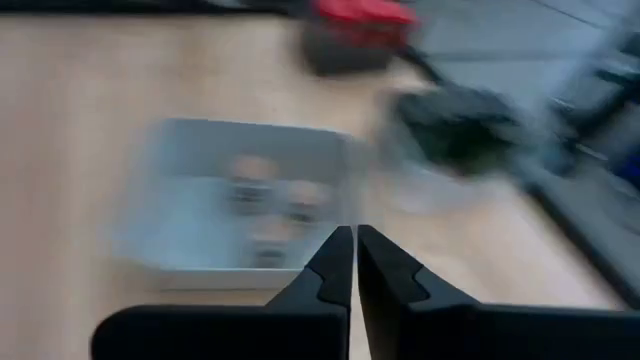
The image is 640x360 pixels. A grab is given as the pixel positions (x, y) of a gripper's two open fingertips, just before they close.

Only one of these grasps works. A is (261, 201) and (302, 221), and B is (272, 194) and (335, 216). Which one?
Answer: B

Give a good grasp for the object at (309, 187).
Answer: [[282, 201], [325, 212]]

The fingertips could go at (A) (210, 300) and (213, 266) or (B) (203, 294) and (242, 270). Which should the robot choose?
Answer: A

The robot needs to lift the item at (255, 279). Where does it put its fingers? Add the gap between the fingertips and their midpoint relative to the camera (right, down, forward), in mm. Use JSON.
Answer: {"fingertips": [[220, 298], [225, 266]], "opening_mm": 28, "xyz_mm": [-85, 86, 276]}

